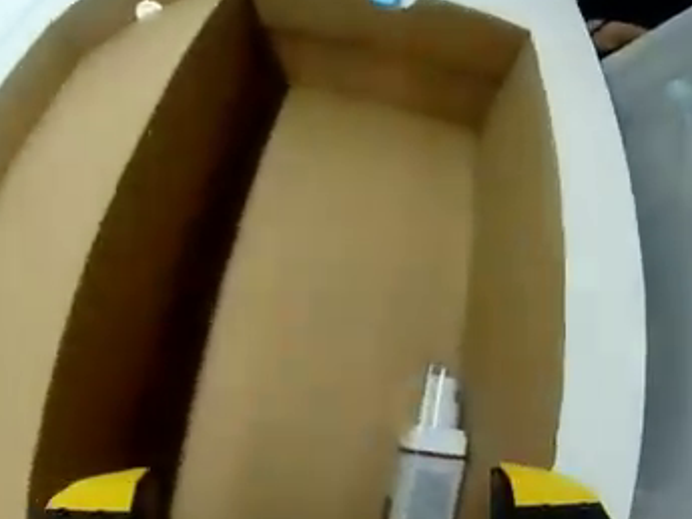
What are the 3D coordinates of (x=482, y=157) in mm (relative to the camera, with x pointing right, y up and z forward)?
(82, 62, 242)

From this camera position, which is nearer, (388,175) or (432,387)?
(432,387)

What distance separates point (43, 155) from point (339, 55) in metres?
0.175

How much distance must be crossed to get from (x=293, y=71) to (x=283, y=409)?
19.6 cm

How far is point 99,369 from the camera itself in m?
0.124

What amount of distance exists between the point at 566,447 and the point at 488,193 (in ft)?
0.489

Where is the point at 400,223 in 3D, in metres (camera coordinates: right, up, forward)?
(0.030, 0.020, 0.231)

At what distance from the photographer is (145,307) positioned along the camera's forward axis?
15.4 centimetres

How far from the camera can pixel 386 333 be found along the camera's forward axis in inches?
8.10

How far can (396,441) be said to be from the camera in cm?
18.6

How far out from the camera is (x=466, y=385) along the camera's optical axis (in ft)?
0.621

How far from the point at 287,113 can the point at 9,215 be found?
17.4 cm

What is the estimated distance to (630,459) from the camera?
0.198 metres

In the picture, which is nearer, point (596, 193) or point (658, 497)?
point (658, 497)

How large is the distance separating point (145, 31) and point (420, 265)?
20.3cm

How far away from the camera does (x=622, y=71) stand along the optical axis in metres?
0.326

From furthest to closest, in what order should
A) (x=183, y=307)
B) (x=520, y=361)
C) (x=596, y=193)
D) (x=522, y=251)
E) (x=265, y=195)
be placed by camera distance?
(x=596, y=193)
(x=265, y=195)
(x=183, y=307)
(x=522, y=251)
(x=520, y=361)

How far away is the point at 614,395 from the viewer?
8.34 inches

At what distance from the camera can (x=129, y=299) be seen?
14.1 centimetres

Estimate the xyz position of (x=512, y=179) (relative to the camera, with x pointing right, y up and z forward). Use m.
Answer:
(0.081, 0.040, 0.193)

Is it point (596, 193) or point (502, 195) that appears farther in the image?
point (596, 193)

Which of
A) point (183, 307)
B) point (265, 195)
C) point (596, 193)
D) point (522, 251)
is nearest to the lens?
point (522, 251)

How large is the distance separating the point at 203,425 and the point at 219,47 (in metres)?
0.177
